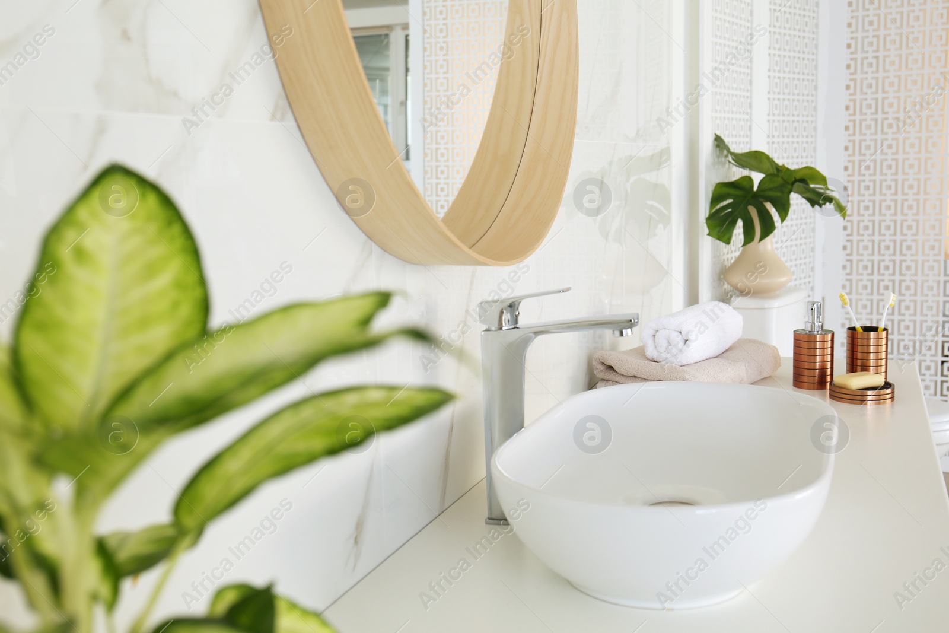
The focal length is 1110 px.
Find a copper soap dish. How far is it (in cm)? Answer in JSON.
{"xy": [863, 394], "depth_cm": 190.5}
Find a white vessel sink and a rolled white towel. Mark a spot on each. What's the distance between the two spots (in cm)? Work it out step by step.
White vessel sink: at (668, 488), depth ≈ 155.8 cm
Rolled white towel: at (692, 333), depth ≈ 188.0 cm
Difference in the image plane ≈ 23.3 cm
Depth difference = 188.0 - 155.8 = 32.2 cm
Total distance = sqrt(difference in the image plane^2 + depth difference^2) = sqrt(23.3^2 + 32.2^2) = 39.7 cm
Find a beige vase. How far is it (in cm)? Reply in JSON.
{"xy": [758, 266], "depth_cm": 277.4}
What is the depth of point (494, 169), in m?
1.514
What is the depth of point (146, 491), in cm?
107.4
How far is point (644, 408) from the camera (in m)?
1.637
